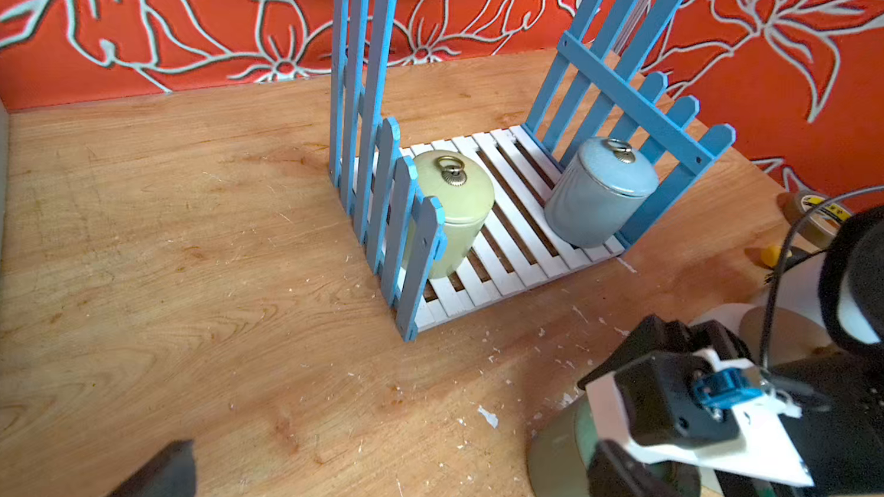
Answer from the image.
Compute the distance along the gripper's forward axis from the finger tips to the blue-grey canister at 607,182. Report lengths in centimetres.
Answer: about 29.7 cm
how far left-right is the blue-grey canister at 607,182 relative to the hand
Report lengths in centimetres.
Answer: right: 21.0 cm
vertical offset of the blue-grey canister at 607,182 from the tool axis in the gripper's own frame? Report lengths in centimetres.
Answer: down: 4.2 cm
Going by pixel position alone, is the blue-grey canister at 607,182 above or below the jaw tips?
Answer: above
